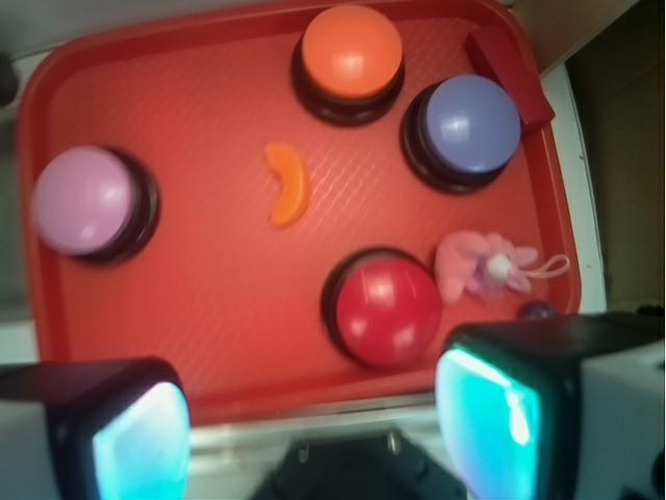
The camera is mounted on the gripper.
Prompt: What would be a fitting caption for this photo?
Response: A robot gripper hovers over a tray of colorful buttons and small toys.

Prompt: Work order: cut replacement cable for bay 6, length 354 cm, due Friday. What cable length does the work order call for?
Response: The work order calls for a cable length of 354 cm.

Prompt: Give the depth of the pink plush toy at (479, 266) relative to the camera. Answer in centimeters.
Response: Roughly 25.6 centimeters.

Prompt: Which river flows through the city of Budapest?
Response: The Danube flows through Budapest.

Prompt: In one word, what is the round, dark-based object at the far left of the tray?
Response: Button

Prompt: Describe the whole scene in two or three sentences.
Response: A camera looks down at a red tray holding several round, dome-topped buttons with dark bases, along with a few small items such as a curved orange piece and a soft pink toy. Two gripper fingers with glowing cyan tips reach in from the bottom corners of the view.

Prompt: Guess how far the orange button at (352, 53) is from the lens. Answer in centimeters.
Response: That's 22.7 centimeters.

